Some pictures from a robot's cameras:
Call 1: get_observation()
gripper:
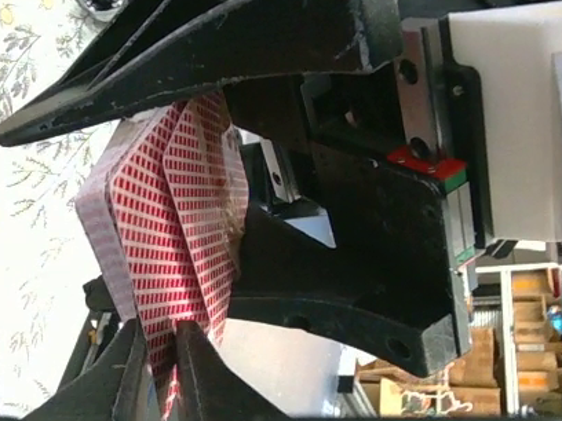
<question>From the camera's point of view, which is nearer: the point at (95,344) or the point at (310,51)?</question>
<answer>point at (310,51)</answer>
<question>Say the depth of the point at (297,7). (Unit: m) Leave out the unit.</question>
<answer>0.13</answer>
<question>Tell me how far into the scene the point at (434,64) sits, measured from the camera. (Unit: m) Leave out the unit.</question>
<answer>0.14</answer>
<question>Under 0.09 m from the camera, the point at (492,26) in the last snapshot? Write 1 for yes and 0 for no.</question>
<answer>0</answer>
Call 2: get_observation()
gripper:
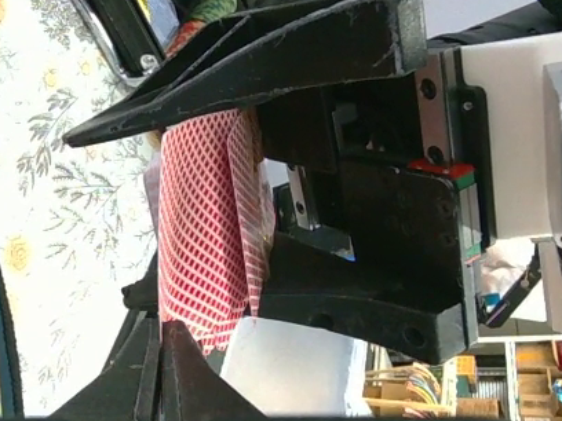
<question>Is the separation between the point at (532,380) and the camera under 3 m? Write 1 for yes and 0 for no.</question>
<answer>0</answer>
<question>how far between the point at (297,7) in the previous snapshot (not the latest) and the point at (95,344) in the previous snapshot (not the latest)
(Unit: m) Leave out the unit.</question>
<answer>0.34</answer>
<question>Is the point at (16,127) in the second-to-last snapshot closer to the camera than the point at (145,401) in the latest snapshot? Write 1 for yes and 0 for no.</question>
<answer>0</answer>
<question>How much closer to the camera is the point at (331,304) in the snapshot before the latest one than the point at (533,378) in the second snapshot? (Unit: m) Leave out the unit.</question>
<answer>4.06</answer>
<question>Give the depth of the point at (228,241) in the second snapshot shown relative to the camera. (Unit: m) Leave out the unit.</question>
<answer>0.18</answer>
